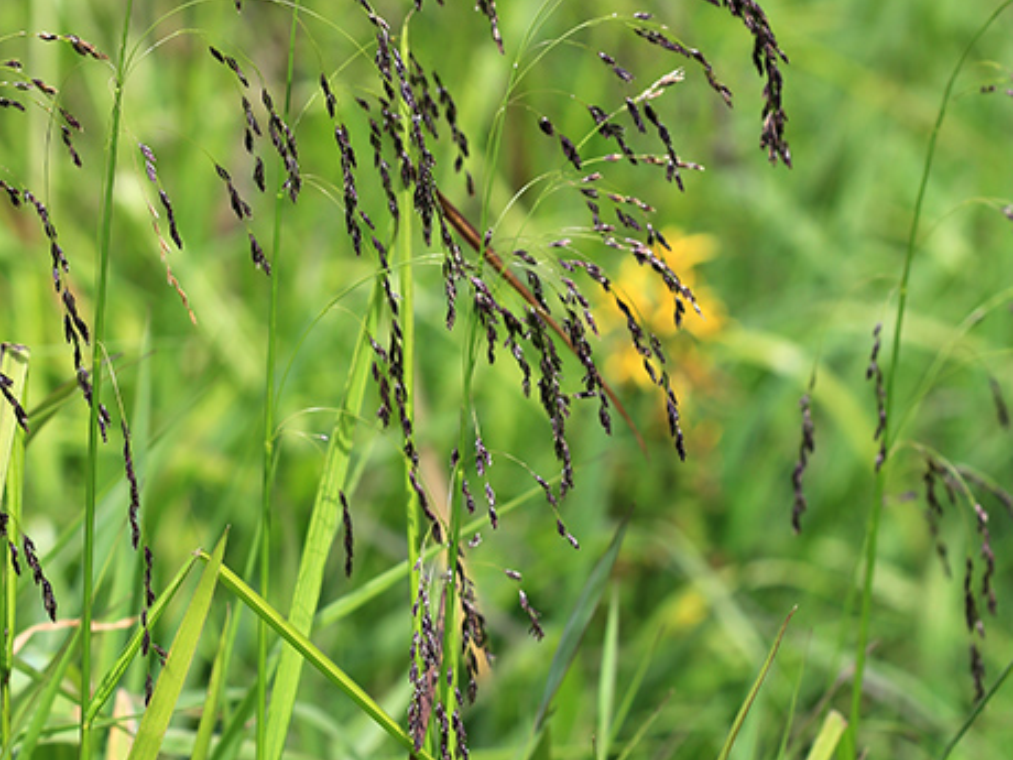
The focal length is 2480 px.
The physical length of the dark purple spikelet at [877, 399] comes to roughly 5.0 centimeters.
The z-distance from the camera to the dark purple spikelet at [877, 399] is 87.3 centimeters.
